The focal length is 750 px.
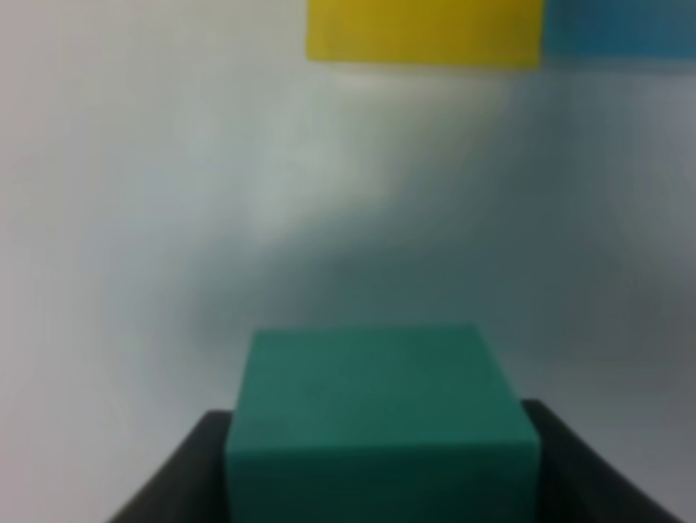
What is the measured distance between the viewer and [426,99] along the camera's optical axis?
0.168 m

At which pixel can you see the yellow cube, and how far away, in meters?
(426, 11), 0.131 meters

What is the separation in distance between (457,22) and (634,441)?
0.074 metres

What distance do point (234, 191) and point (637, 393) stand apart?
0.103m

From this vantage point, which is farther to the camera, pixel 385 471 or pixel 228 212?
pixel 228 212

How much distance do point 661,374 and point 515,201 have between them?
51mm

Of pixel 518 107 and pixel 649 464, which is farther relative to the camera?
pixel 518 107

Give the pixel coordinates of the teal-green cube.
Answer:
(377,415)

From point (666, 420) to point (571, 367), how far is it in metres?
0.024

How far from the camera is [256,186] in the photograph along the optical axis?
0.571ft

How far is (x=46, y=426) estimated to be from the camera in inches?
7.36

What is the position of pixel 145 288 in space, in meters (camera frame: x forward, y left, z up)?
(0.180, 0.048, -0.006)

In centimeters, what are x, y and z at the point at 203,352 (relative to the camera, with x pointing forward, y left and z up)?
(18.1, 3.5, -2.2)

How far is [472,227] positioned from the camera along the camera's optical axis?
17.2 centimetres

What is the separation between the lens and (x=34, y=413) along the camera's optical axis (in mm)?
187

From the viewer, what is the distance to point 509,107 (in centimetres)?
16.7

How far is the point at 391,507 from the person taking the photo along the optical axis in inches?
4.23

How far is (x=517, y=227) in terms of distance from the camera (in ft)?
0.559
